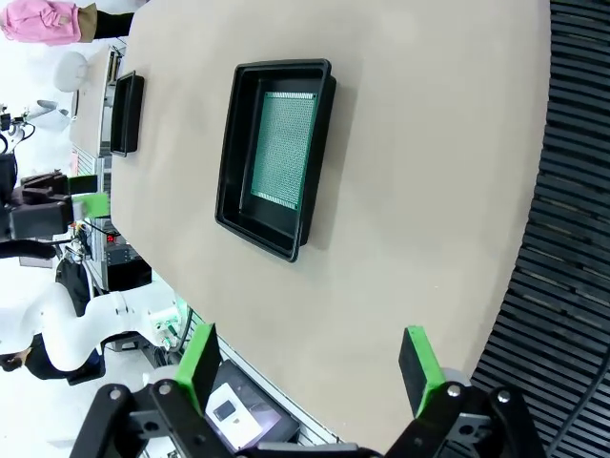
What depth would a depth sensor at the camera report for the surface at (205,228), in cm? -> About 48.5 centimeters
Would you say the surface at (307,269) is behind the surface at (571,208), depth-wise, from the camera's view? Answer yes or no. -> Yes
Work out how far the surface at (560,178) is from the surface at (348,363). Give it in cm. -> About 25.4 centimeters
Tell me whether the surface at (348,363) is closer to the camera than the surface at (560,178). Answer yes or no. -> No
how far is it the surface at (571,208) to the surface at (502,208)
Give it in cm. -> About 5.4 centimeters
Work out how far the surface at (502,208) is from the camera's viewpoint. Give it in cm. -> About 21.2 centimeters
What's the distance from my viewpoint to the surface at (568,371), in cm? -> About 16.4 centimeters
